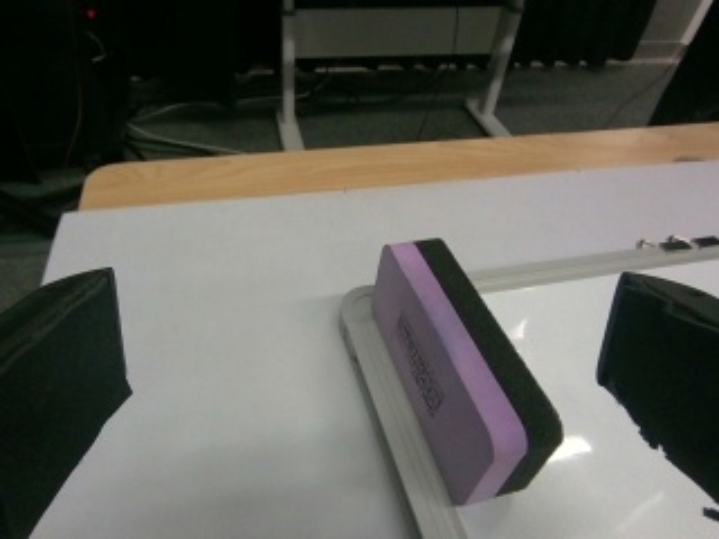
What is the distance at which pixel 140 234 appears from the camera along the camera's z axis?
1.008ft

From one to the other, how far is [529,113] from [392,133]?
60.6cm

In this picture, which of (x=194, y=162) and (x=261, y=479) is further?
(x=194, y=162)

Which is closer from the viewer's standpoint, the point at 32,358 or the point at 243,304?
the point at 32,358

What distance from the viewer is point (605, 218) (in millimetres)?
368

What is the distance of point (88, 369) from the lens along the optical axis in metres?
0.074

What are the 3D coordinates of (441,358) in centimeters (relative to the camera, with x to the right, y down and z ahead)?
(3.1, 3.4, 19.0)

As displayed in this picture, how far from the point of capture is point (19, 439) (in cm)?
5.8

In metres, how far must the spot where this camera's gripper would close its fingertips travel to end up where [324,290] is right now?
0.174

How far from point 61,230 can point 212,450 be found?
19.4cm

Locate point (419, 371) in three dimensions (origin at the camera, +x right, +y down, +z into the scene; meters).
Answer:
(0.025, 0.044, 0.212)

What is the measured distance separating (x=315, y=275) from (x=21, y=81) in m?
1.209

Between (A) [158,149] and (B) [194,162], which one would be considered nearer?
(B) [194,162]

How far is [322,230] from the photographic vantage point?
0.329 m

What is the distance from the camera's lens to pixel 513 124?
1885mm

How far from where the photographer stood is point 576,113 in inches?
79.24

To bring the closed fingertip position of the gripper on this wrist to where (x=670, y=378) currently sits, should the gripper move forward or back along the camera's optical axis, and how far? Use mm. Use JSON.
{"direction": "back", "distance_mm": 33}

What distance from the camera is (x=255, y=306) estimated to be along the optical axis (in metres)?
0.272

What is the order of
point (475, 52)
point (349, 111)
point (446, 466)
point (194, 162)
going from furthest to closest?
point (349, 111)
point (475, 52)
point (194, 162)
point (446, 466)

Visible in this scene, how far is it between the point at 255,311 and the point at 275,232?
72 millimetres

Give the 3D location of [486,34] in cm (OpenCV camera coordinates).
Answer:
(42.1, -78.8, 167.6)

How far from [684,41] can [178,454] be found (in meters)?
3.049

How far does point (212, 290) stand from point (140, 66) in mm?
1710

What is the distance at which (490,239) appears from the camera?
0.337 metres

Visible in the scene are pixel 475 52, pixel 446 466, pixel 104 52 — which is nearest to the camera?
pixel 446 466

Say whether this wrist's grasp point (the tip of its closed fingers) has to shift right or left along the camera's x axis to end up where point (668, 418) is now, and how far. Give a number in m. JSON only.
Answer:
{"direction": "right", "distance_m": 0.050}

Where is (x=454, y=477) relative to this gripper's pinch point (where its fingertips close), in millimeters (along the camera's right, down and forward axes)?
(37, 72, 76)
